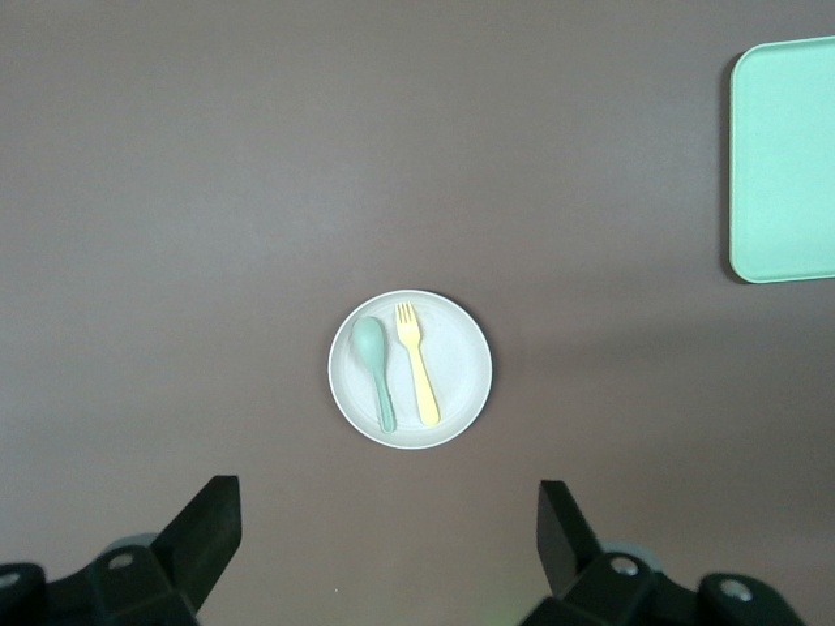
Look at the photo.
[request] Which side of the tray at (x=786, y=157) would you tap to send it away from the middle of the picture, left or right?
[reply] left
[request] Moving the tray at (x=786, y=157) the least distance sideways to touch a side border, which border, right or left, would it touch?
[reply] right
